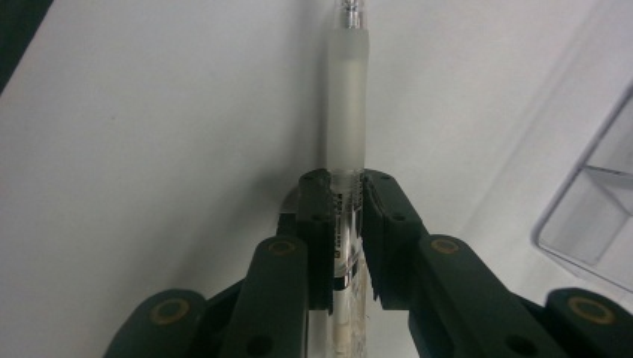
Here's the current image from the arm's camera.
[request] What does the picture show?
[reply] A dark robotic gripper holds a clear pen with a frosted white grip above a pale surface, with part of a clear plastic container at the right.
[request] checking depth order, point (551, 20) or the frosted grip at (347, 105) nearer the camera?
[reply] The frosted grip at (347, 105).
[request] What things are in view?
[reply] A pen, a dark gripper, a clear plastic container and a pale surface are in view.
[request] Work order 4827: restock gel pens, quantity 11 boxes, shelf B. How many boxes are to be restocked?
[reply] The work order calls for 11 boxes.
